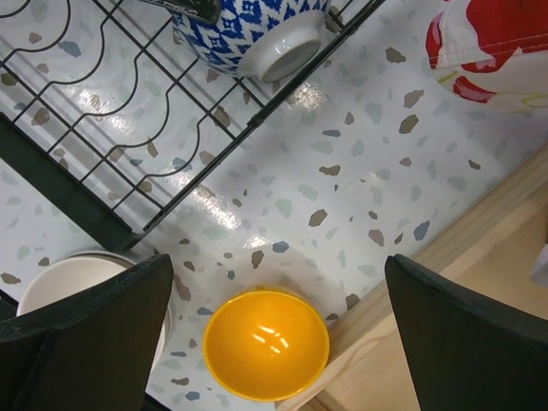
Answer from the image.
| the spot at pixel [84, 222] z-depth | 296 mm |
| the spot at pixel [191, 354] vs the spot at pixel [271, 59] depth delta | 160 mm |
| depth of the spot at pixel [8, 133] | 307 mm |
| camera range to the orange bowl located at [267, 345] | 360 mm |
